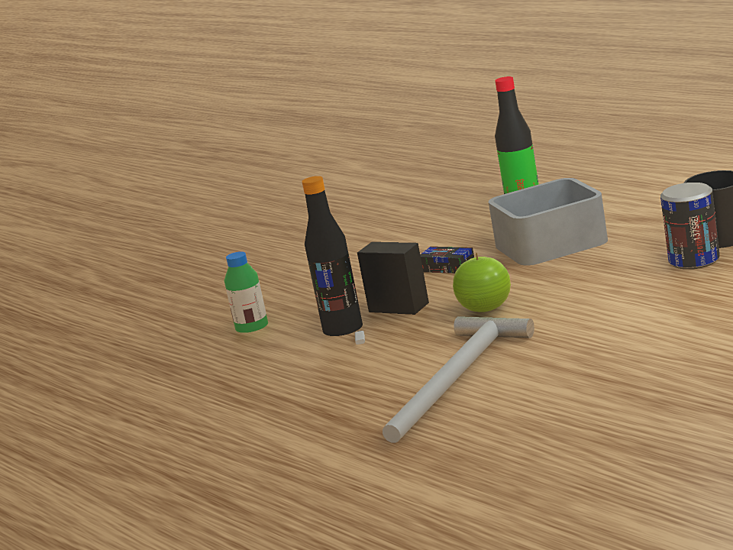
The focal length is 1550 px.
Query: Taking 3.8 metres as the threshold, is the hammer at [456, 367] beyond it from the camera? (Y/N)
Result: N
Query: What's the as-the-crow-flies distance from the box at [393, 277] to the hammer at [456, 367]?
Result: 0.28 metres
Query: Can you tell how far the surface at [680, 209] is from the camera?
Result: 2.21 metres
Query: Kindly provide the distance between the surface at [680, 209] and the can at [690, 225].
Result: 0.03 metres
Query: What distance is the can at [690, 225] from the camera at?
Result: 2.22 metres
